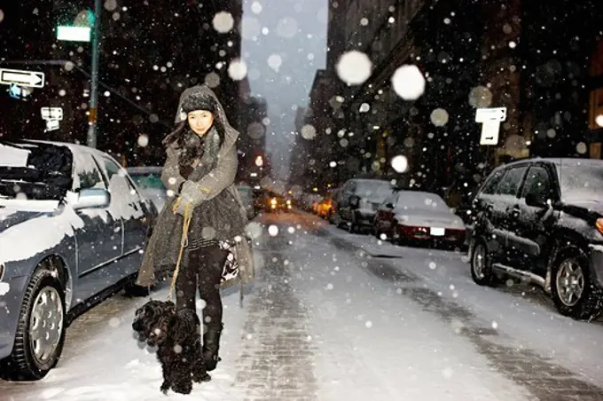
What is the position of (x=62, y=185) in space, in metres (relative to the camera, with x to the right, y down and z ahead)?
(-2.06, -0.13, 5.35)

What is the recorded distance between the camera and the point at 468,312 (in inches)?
286

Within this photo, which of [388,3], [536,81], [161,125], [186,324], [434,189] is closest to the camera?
[186,324]

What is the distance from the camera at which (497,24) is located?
24.8m

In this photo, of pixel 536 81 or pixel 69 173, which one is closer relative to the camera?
pixel 69 173

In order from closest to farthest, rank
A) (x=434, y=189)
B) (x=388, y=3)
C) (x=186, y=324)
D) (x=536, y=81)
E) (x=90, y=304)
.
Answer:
(x=186, y=324), (x=90, y=304), (x=536, y=81), (x=434, y=189), (x=388, y=3)

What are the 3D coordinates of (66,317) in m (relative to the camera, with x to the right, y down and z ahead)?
(-1.84, 0.91, 4.85)

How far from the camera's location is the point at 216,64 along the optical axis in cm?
7594

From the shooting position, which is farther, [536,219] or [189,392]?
[536,219]

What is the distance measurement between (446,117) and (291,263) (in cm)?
2134

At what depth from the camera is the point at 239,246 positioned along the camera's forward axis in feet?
14.2

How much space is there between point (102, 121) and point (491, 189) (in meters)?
22.2

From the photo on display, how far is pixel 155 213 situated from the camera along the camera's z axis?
27.2 feet

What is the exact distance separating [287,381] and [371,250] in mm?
10560

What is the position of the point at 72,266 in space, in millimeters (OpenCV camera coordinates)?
(-1818, 524, 4926)

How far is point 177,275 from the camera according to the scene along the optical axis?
419cm

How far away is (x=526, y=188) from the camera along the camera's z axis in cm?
873

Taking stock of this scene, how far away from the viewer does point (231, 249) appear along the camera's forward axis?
432 centimetres

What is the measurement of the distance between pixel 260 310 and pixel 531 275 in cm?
349

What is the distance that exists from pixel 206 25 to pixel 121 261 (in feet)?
188

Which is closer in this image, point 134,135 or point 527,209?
point 527,209

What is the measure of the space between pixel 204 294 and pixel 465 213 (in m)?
17.1

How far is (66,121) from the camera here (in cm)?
2394
